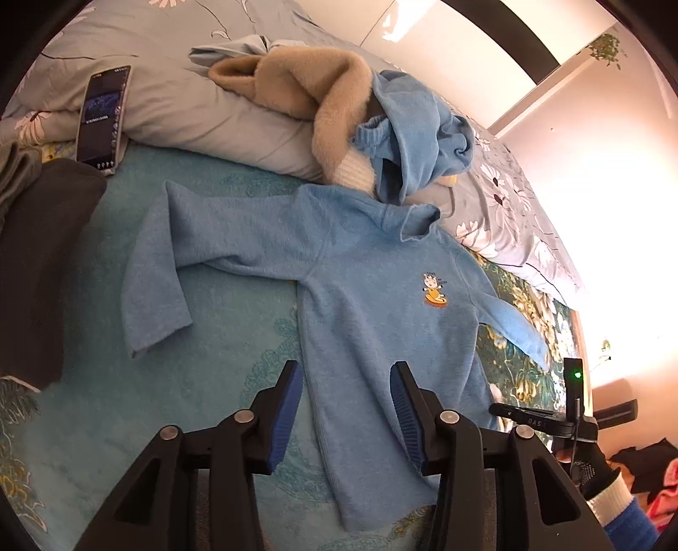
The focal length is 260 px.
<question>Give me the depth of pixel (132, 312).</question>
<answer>0.163 meters</answer>
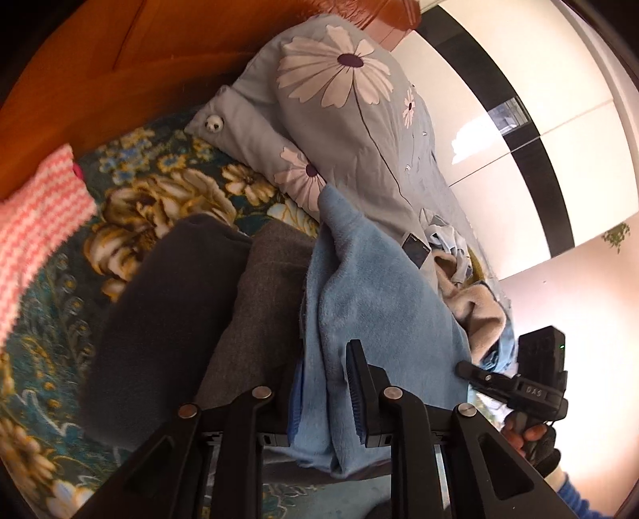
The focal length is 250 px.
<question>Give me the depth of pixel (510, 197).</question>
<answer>1.244 meters</answer>
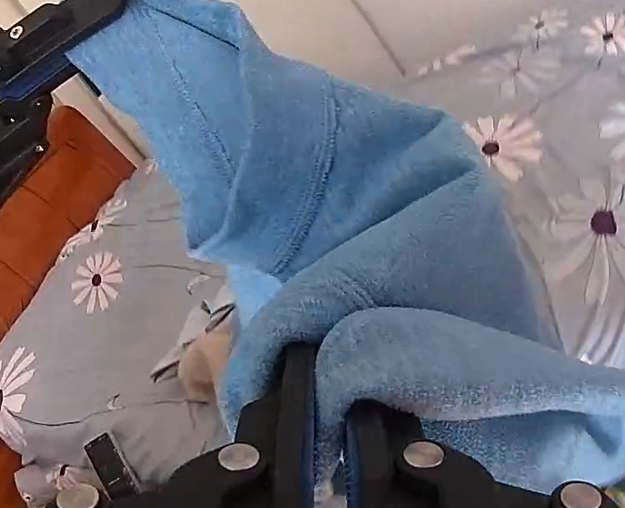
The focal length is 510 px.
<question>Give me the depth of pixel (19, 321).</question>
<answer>1.028 meters</answer>
